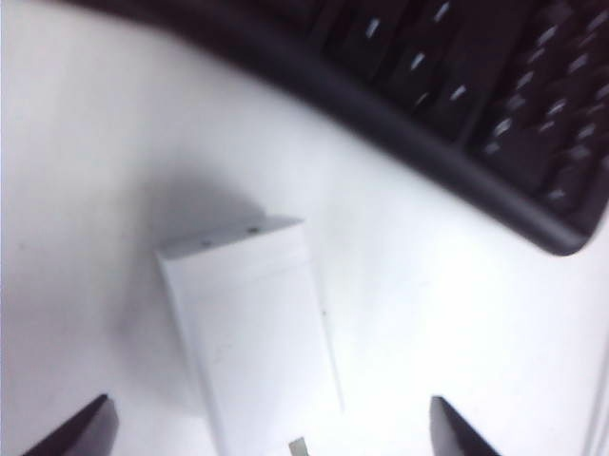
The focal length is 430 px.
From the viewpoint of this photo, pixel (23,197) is 12.2 cm away.
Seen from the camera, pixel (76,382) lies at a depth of 13.3 cm.
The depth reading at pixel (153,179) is 13.6 cm.
